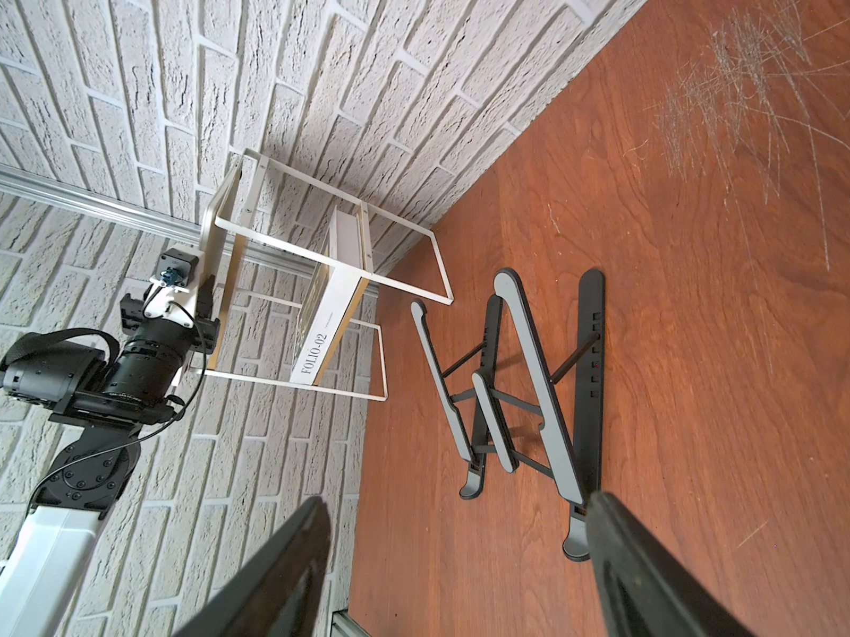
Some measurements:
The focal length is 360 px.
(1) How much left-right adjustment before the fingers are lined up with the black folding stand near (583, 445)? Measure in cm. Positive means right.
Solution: 11.9
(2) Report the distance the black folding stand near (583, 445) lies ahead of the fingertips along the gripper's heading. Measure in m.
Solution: 0.201
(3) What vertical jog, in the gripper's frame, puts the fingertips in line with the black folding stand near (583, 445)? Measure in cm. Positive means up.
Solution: -18.1
